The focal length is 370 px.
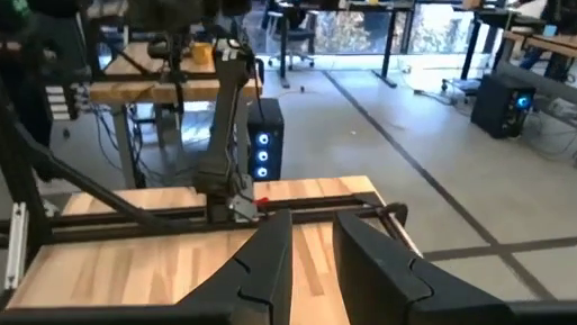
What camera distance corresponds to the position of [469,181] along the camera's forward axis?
2.865m

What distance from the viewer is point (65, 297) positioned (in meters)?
0.632

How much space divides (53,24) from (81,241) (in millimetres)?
1549

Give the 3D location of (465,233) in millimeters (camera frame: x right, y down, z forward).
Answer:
(1116, 448, 2311)

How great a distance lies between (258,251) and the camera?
0.077 m

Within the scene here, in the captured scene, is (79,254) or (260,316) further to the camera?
(79,254)

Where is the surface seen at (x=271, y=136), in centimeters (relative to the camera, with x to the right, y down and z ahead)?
(-10.8, -16.4, 232.2)

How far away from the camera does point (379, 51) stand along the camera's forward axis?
5.178 m

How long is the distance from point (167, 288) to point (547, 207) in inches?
111.12

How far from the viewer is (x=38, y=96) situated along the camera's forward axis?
1733 millimetres

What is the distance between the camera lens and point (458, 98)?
14.786 feet

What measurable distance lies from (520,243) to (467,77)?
3178mm

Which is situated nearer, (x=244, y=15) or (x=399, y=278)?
(x=399, y=278)

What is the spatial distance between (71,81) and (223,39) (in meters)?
1.278

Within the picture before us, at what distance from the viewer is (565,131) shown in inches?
147.67

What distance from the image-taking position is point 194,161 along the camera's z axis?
8.905 feet

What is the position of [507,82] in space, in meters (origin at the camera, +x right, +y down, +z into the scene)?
(2.074, -0.756, 3.455)

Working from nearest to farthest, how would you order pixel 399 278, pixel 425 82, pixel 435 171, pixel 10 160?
1. pixel 399 278
2. pixel 10 160
3. pixel 435 171
4. pixel 425 82

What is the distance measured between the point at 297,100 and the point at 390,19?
1750 mm

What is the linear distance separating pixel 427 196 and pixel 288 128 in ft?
4.830

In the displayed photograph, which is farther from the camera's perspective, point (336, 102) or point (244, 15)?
point (336, 102)

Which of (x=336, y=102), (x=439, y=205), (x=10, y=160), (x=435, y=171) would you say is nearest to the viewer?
(x=10, y=160)

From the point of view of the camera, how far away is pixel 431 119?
3907 millimetres
